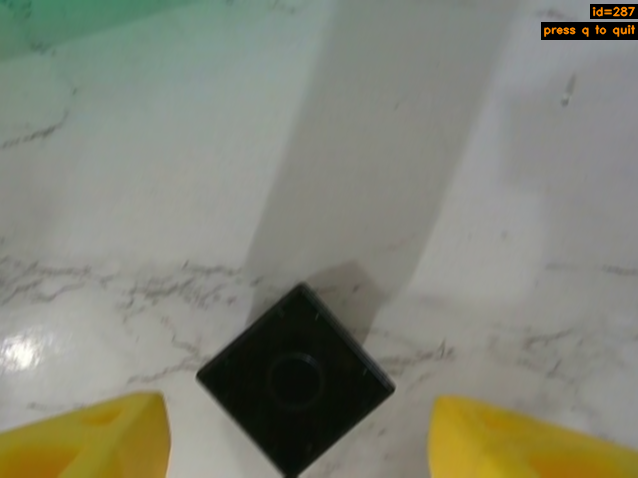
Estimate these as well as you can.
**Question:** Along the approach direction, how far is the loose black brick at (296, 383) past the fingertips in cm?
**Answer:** 1.6 cm

